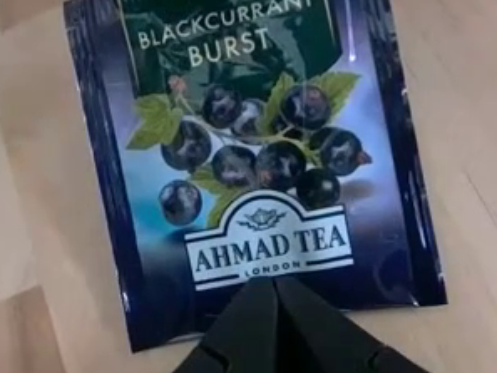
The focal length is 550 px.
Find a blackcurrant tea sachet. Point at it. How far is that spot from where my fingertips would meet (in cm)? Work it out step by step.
Where the fingertips would meet: pixel (284, 298), depth ≈ 10.9 cm
Blackcurrant tea sachet: pixel (236, 47), depth ≈ 10.8 cm
Forward = object depth − fingertip depth = 10.8 − 10.9 = -0.1 cm
Right of the fingertips ≈ -0.9 cm
Down from the fingertips ≈ -5.0 cm
Distance = √(forward² + right² + down²) = √((-0.1)² + (-0.9)² + (-5.0)²) = 5.1 cm
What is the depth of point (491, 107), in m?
0.112
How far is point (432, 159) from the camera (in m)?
0.111
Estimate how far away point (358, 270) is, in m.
0.102
